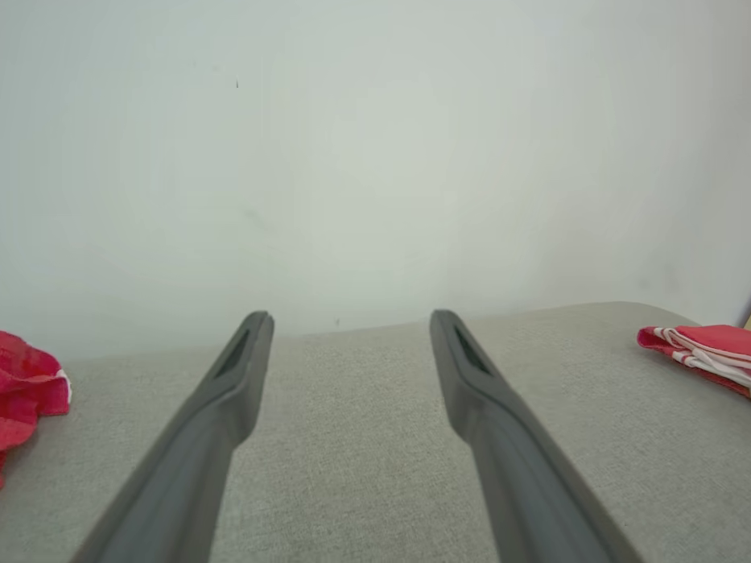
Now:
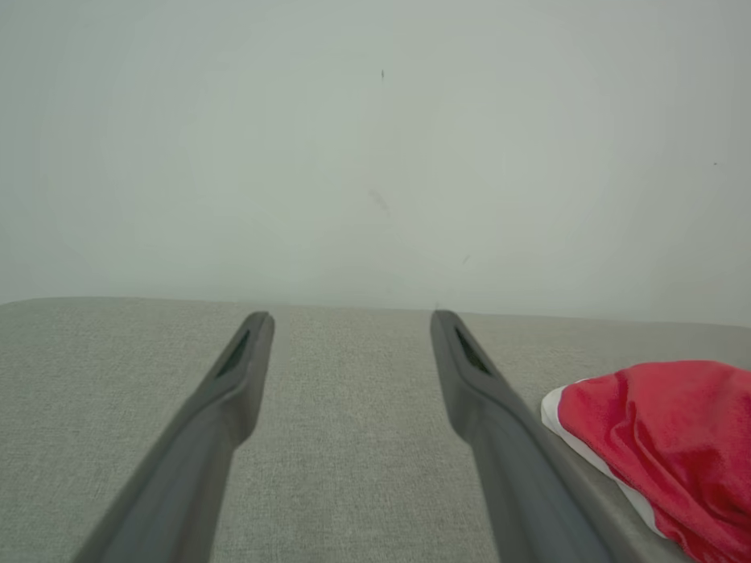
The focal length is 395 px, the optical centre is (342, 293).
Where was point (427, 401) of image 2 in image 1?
[305, 451]
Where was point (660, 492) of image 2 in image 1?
hidden
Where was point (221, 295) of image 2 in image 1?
[89, 347]
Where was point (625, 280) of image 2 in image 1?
[511, 273]
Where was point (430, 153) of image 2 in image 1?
[303, 168]
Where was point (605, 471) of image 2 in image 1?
hidden
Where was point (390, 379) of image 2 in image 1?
[264, 431]
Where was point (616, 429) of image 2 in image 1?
hidden
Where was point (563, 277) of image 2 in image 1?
[455, 277]
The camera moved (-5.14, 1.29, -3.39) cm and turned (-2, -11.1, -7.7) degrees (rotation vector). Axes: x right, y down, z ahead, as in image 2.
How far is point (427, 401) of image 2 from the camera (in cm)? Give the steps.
Same point in image 1: (305, 451)
Lens distortion: small
Corrected for the turn = (305, 451) rotated by (2, 11.1, 7.7) degrees = (362, 433)
Shift in x = 362 - 427 = -65 px
Pixels from centre = 362 - 342 = 20 px
Depth = (focal length × move right - pixels from centre × move ahead) / shift = (395 × (-5.14) - 20 × (-3.39)) / (-65) = (-2030.3 - (-67.8)) / (-65) = -1962.5 / (-65) = 30.2 cm
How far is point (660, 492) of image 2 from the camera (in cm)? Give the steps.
Same point in image 1: hidden, so can't triangulate
Depth by eye ≈ 21.9 cm
